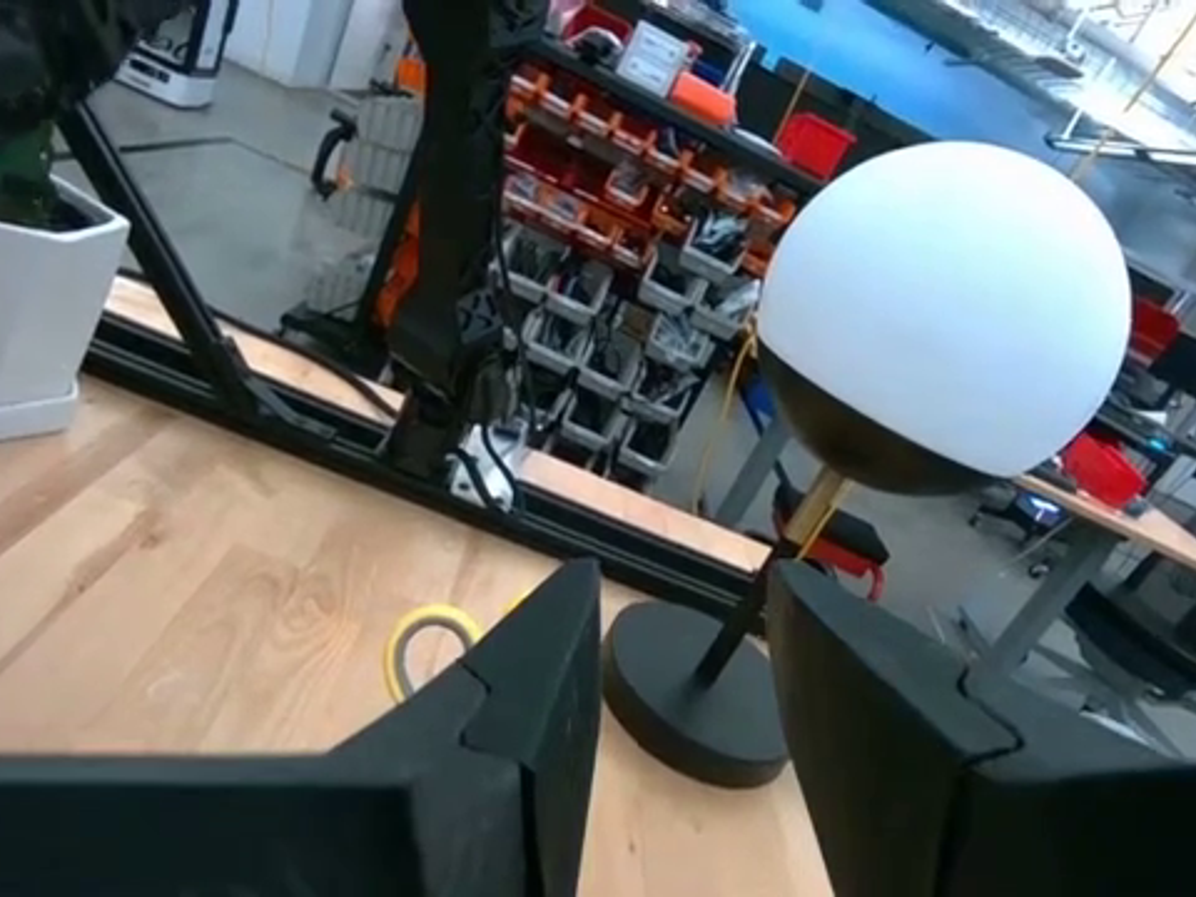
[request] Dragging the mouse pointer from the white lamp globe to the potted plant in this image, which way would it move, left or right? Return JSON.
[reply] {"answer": "left"}
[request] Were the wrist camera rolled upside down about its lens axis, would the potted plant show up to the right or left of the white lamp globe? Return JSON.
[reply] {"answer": "right"}
